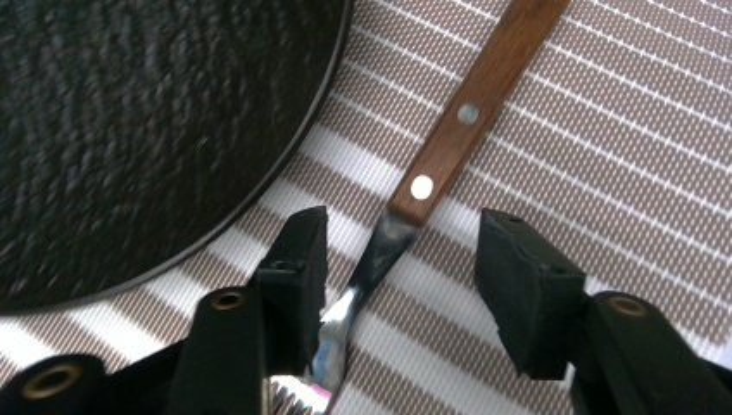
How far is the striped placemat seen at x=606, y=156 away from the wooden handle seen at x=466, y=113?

4.9 centimeters.

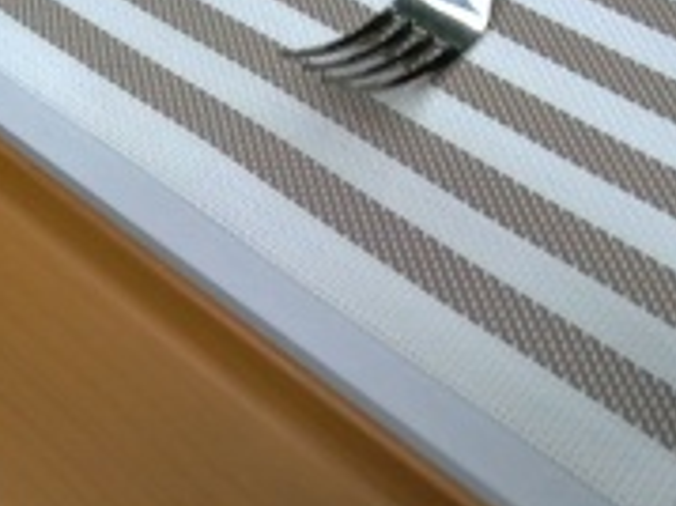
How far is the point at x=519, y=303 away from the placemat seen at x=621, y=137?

4.9 centimeters.

